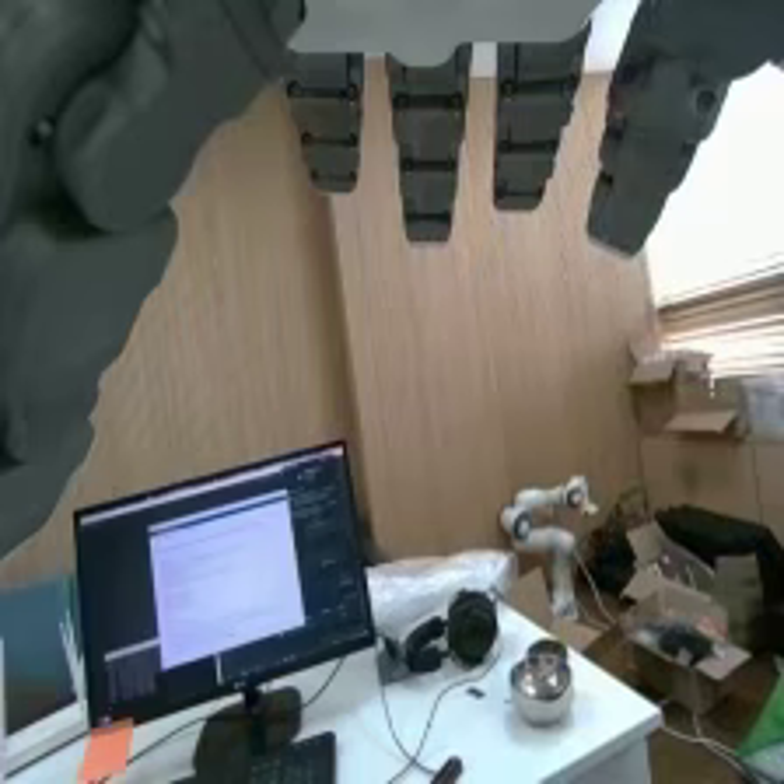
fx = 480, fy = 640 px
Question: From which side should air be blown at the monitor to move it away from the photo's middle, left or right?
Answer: Right

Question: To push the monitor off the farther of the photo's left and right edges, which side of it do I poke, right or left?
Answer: Left

